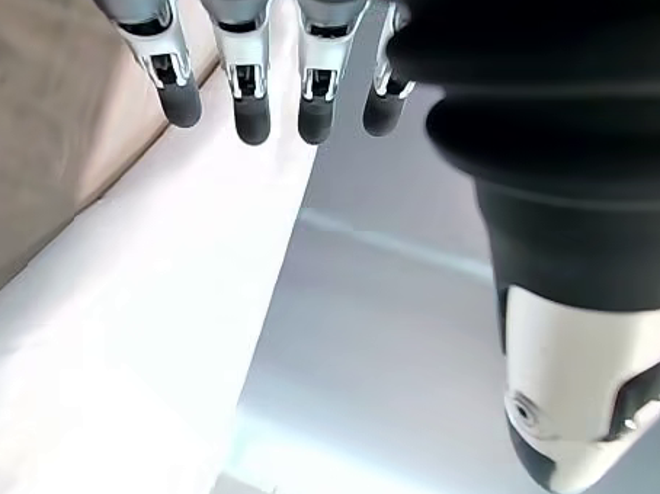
pixel [134, 151]-pixel [352, 340] closer to camera = Pixel [134, 151]
distance between pixel [579, 118] and pixel [406, 285] = 1225 mm
depth to pixel [385, 411] = 1276 mm
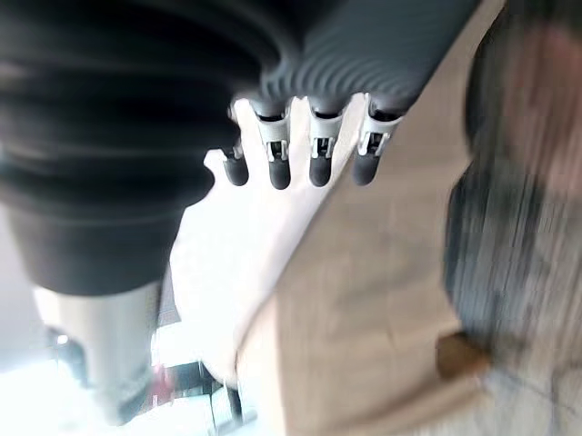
pixel [336, 53]-pixel [307, 285] closer to camera = Pixel [336, 53]
distance between pixel [336, 53] and pixel [395, 44] = 14 mm
depth to pixel [55, 348] = 80 mm
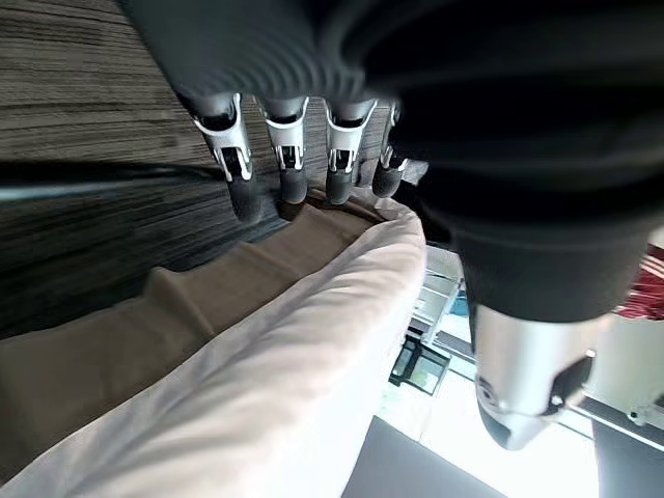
pixel [233, 253]-pixel [208, 21] closer to camera = Pixel [208, 21]
distance between pixel [233, 253] and pixel [621, 238] = 685 mm
depth to pixel [621, 238] = 68 mm
